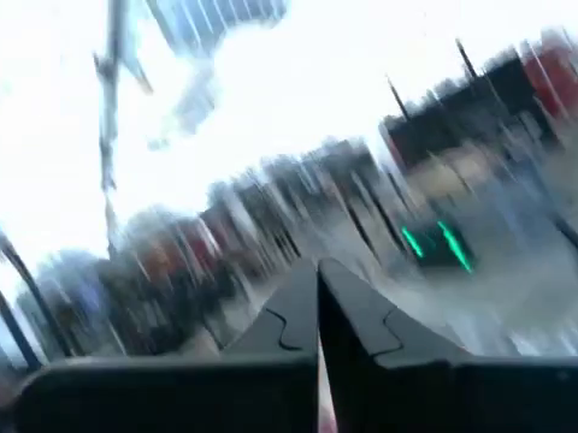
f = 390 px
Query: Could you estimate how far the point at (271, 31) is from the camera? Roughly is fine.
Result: 2.4m.
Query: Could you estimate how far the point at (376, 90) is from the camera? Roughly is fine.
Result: 2.5m.
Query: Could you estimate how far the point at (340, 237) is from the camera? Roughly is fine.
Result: 2.6m.
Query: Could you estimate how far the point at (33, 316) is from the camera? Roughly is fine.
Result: 2.4m.
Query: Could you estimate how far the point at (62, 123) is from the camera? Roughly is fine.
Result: 2.2m.
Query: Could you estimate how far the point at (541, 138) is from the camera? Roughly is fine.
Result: 2.4m.
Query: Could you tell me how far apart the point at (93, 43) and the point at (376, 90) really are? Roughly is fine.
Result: 1.7m.
